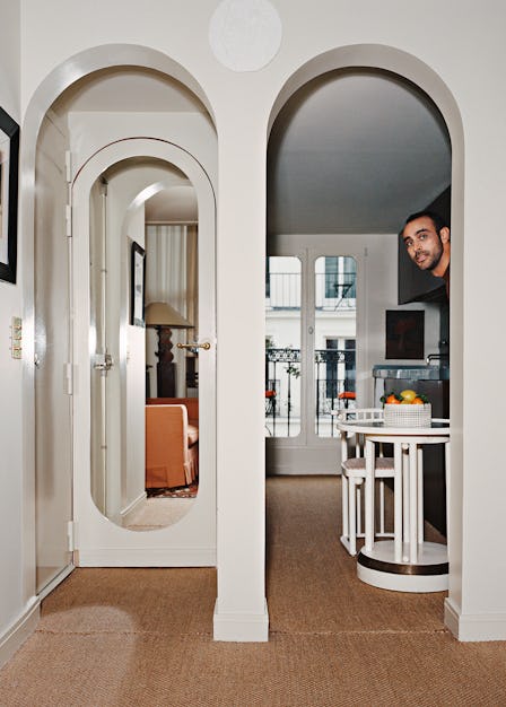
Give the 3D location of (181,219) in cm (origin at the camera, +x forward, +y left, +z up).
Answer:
(407, 40, 74)

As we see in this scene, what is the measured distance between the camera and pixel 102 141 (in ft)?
12.9

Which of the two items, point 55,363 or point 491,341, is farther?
point 55,363

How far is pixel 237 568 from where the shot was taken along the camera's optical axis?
287 centimetres

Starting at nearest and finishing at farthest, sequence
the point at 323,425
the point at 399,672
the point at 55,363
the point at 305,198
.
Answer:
the point at 399,672
the point at 55,363
the point at 305,198
the point at 323,425

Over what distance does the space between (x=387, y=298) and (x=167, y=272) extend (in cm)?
398

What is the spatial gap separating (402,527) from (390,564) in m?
0.19

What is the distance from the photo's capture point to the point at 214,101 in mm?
2850

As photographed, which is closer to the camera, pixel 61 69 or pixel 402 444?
pixel 61 69

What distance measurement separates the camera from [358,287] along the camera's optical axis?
760 cm

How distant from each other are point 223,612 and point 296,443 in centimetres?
472

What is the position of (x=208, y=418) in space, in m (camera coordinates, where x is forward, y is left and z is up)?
(3.99, 0.24, -0.35)

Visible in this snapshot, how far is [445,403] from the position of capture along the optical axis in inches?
183

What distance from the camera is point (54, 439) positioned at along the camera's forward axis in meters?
3.57

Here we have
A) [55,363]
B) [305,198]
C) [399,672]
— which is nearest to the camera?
[399,672]

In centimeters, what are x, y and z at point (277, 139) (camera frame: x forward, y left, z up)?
(451, -15, 131)

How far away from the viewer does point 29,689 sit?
2.44m

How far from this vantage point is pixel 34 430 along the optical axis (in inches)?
120

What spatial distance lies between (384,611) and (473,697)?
2.76 feet

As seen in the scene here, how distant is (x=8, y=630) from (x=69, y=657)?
0.24 m

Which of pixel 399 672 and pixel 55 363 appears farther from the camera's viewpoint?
pixel 55 363

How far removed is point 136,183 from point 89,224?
37cm

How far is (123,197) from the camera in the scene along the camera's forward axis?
160 inches
